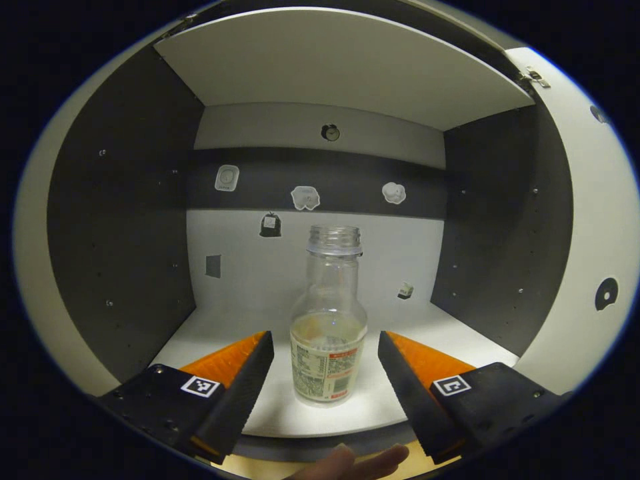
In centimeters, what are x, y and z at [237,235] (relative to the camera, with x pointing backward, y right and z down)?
(-31.8, -13.0, -0.9)

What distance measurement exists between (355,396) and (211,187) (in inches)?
14.86

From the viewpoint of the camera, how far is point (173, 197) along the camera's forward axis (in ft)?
0.820

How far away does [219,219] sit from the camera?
1.015 ft

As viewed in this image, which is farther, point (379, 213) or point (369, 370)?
point (379, 213)

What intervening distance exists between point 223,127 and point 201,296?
0.334 metres

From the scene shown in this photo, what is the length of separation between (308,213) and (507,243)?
1.030 feet

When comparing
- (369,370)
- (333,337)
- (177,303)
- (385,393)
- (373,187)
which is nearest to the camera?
(333,337)

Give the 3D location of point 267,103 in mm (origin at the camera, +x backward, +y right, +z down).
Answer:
(-288, -93, -267)

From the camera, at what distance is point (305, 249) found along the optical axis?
339 mm

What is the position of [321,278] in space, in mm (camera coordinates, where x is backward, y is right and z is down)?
(-136, 1, 28)

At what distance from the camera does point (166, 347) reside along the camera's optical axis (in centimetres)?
20.0

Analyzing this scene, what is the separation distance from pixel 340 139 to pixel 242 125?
6.59 inches

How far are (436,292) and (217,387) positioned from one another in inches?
17.18

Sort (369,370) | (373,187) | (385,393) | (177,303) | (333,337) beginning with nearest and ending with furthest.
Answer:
(333,337)
(385,393)
(369,370)
(177,303)
(373,187)

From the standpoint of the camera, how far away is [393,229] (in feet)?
1.176

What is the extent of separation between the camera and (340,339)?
129mm

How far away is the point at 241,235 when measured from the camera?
31.9 centimetres

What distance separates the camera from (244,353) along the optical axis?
0.371 feet

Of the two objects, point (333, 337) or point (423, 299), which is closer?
point (333, 337)

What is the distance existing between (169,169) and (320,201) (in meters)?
0.237

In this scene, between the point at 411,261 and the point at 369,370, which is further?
the point at 411,261

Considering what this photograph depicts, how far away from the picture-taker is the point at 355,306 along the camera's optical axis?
0.146 meters
